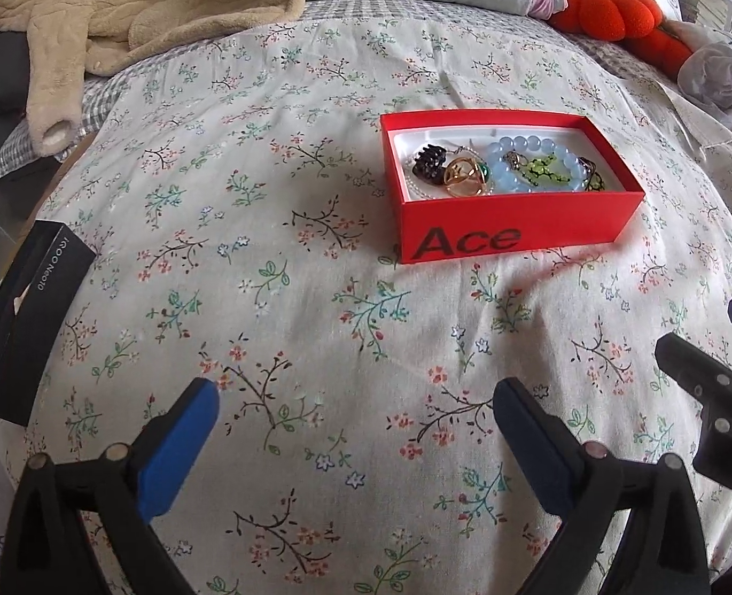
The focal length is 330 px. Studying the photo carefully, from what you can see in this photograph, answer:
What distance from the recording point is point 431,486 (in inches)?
5.70

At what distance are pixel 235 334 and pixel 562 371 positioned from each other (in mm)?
198

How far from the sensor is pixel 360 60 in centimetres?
35.5

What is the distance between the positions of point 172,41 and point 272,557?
29.18 inches

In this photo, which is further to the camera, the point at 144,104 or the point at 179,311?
the point at 144,104

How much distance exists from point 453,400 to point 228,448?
12.6cm

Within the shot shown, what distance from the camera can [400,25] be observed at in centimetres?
34.9

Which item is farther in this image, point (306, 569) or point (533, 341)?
point (533, 341)

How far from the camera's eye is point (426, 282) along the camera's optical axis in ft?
0.654

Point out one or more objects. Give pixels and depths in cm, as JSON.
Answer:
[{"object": "green pendant", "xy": [544, 169], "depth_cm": 18.9}, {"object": "floral bedspread", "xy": [314, 284], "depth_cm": 20.6}]

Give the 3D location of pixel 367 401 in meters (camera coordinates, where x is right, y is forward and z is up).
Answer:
(0.001, 0.169, -0.056)

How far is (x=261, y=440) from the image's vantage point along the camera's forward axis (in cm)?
15.7

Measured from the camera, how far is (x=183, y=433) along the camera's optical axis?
0.255 ft

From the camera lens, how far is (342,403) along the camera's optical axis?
6.65 inches

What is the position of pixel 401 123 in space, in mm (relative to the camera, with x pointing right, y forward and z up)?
(26, 211, 124)

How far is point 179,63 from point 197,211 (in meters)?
0.376

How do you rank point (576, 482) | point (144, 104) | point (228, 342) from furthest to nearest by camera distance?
point (144, 104) → point (228, 342) → point (576, 482)

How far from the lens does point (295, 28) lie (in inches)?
13.73
